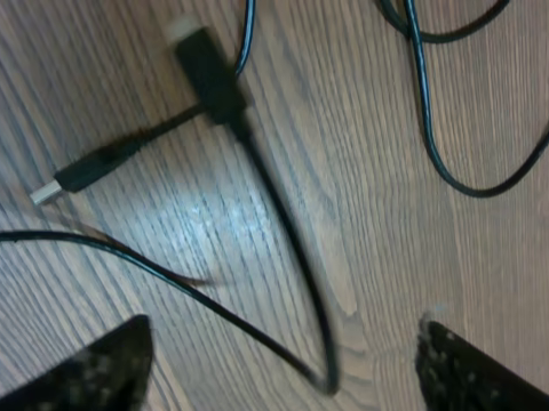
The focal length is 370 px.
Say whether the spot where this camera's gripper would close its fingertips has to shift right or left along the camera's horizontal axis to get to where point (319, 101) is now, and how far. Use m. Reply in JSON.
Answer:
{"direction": "right", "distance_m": 0.022}

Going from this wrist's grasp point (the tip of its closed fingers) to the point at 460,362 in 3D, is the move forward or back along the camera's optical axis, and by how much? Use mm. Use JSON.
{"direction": "back", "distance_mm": 22}

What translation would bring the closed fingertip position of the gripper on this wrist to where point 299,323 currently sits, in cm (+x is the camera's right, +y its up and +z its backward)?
(1.3, -4.3, -14.6)

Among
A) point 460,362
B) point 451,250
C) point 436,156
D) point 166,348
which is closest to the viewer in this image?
point 460,362

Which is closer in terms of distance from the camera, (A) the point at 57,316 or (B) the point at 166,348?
(A) the point at 57,316

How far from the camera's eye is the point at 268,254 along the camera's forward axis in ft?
0.721

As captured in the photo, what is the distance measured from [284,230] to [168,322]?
0.084 m

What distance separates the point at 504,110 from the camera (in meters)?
0.248

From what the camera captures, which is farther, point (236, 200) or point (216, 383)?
point (216, 383)

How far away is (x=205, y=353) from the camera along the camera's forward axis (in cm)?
22.5

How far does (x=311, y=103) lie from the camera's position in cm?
20.3

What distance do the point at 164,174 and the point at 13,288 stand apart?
0.089m

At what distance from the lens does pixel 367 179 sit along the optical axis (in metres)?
0.228

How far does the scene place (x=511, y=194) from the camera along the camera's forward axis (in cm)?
27.2

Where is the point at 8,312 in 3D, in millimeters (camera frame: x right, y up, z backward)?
(-129, -52, -184)

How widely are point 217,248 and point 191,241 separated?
0.015 metres

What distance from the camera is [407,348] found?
0.923 feet

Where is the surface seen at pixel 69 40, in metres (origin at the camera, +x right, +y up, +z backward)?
(-0.088, 0.071, -0.161)

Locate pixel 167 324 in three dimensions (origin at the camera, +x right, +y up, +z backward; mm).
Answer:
(-60, -67, -212)

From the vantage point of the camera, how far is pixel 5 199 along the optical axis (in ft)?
0.559

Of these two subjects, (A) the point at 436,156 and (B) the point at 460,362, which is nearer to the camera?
(B) the point at 460,362

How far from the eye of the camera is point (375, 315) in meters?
0.261

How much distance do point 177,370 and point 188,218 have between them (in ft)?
0.311

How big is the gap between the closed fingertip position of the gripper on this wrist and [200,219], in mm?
117

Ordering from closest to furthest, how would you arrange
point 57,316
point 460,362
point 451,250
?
point 460,362 < point 57,316 < point 451,250

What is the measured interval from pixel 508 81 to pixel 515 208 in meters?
0.097

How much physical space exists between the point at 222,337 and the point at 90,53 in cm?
16.6
